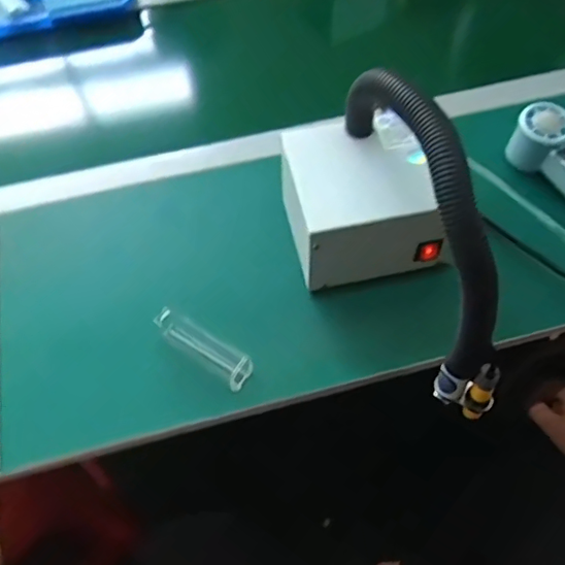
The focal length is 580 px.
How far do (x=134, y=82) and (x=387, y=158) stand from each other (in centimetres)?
142.7

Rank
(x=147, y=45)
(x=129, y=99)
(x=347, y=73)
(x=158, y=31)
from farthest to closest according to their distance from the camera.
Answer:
(x=129, y=99) > (x=147, y=45) > (x=158, y=31) > (x=347, y=73)

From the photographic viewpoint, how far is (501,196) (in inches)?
24.54

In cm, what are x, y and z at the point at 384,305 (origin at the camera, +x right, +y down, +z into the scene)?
(10.7, 2.4, 61.5)

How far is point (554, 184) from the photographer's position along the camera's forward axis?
666 millimetres

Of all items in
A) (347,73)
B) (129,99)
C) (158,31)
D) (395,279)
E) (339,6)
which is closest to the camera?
(395,279)

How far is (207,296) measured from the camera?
25.05 inches

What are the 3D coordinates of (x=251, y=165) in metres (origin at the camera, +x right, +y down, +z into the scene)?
(-0.034, -0.126, 0.630)

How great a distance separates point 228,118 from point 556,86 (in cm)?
92.3

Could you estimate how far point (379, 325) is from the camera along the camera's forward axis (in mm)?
619

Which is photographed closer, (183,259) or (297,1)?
(183,259)

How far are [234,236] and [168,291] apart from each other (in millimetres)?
94

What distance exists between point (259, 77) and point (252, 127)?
7.52 inches

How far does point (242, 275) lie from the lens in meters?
0.625

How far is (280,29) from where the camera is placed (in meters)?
1.147

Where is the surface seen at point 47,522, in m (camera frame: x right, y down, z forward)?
(-0.302, 0.308, 0.751)

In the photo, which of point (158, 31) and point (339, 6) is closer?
point (339, 6)

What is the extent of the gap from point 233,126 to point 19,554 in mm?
1124

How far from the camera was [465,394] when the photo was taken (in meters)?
0.534

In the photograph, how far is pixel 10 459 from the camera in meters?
0.543

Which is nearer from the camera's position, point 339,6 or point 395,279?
point 395,279

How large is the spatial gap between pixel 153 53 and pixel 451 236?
1.389 m

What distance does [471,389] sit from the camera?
20.63 inches
